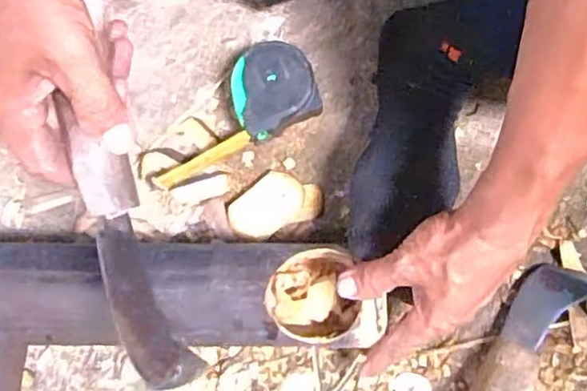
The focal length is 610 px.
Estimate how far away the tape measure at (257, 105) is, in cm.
56.7
